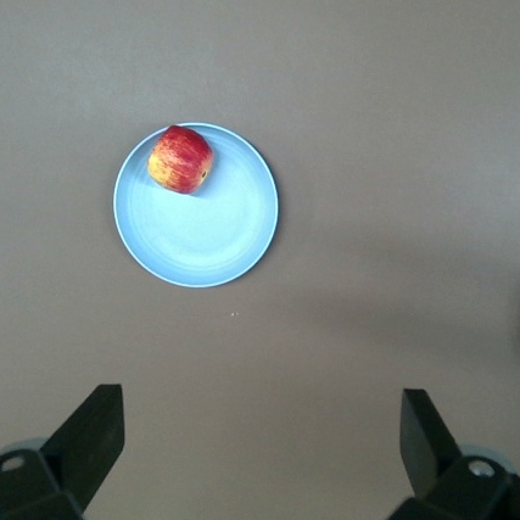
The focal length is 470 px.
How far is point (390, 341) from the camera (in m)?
0.624
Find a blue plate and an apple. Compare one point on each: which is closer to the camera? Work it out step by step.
Blue plate: pixel (200, 239), depth ≈ 59.8 cm
Apple: pixel (182, 156), depth ≈ 51.9 cm
Compare the depths: 51.9 < 59.8
Answer: apple
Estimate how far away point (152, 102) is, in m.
0.580
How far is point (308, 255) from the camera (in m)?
0.607
